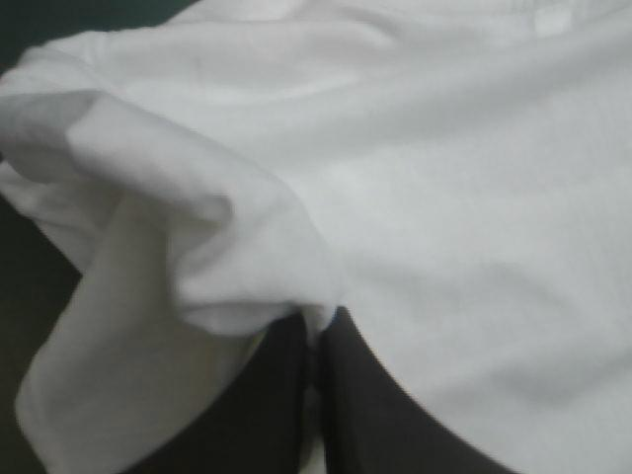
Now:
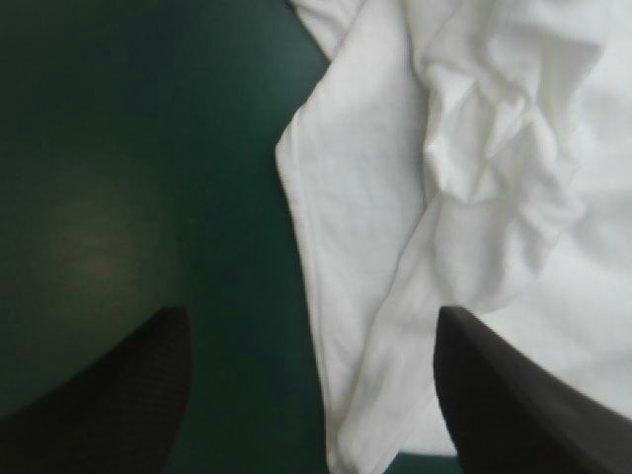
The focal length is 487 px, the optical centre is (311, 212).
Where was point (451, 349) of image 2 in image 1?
on the gripper
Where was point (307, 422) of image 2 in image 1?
out of view
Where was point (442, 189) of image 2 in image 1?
hidden
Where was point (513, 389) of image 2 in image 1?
on the gripper
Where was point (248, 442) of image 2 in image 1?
out of view
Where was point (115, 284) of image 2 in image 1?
out of view
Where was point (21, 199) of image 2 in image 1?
out of view
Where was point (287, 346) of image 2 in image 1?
out of view
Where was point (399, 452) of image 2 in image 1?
out of view
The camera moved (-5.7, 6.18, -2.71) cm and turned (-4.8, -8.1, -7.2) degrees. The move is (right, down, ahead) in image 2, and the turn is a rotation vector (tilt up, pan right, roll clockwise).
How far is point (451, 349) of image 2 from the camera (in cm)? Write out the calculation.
In image 1: it moves with the camera, so can't triangulate
Estimated depth ≈ 10.7 cm
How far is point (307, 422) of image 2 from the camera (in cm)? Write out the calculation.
In image 1: out of view, so can't triangulate
Estimated depth ≈ 23.0 cm
